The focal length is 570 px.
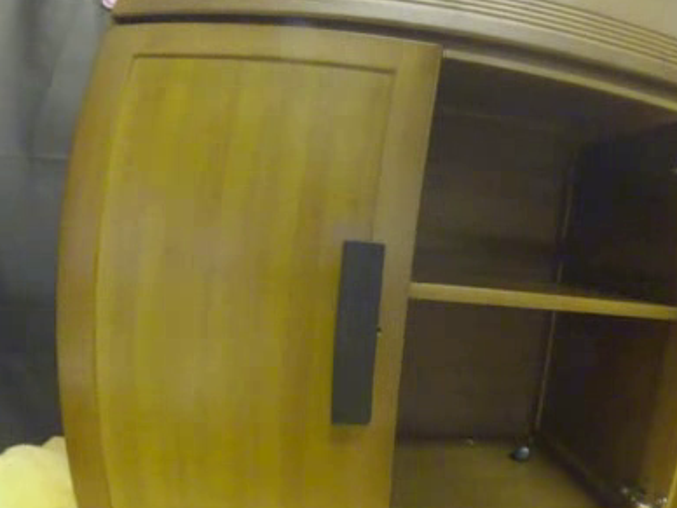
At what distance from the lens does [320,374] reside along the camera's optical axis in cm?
44.5

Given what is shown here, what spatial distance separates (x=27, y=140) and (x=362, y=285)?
0.843 m

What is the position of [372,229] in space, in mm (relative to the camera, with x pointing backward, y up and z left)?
(-440, 22, -26)

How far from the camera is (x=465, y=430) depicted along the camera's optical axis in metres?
0.852

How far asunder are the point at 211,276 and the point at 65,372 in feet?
0.525

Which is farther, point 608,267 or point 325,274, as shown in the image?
point 608,267

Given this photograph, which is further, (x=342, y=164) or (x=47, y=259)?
(x=47, y=259)

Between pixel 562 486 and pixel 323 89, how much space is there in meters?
0.631

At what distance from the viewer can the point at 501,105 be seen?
1.986 feet

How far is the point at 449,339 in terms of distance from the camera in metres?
0.843

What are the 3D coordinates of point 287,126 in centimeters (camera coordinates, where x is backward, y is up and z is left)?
(-43.1, 11.4, 4.4)

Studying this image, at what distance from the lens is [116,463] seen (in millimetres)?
434

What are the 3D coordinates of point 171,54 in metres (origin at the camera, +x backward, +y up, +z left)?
(-0.419, 0.186, 0.143)

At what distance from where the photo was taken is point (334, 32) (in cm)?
43.2

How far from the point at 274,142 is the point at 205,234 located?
9.6cm

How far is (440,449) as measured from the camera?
2.631 ft

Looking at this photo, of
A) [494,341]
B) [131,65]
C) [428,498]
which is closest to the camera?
[131,65]

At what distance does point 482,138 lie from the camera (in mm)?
814

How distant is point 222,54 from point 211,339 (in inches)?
10.16

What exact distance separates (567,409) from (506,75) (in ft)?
1.800

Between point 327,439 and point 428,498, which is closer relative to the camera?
point 327,439

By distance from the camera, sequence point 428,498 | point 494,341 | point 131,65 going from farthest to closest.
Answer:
point 494,341
point 428,498
point 131,65

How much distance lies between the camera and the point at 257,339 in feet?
1.442
